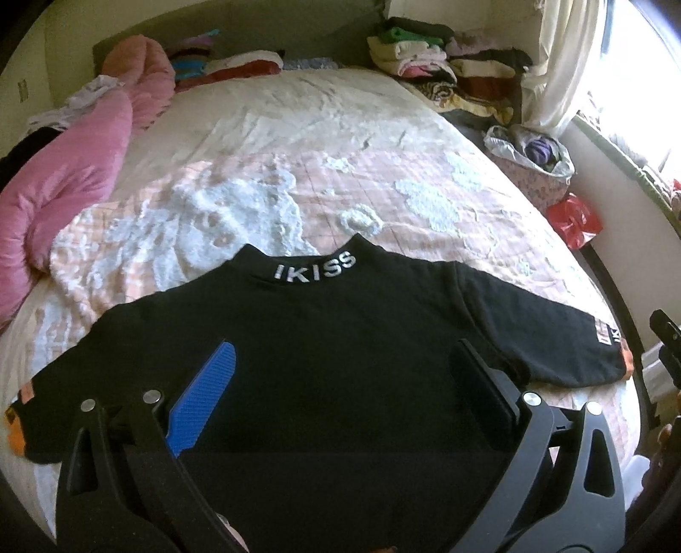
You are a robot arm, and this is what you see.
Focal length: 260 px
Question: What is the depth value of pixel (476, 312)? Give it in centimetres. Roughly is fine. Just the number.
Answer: 27

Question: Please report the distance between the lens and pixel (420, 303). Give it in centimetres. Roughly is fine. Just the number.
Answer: 27

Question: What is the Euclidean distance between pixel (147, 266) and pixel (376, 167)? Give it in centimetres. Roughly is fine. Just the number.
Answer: 43

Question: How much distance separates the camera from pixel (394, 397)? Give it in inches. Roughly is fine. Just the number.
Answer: 8

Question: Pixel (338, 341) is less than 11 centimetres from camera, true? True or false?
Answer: False.

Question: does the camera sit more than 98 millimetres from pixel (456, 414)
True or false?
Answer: True.

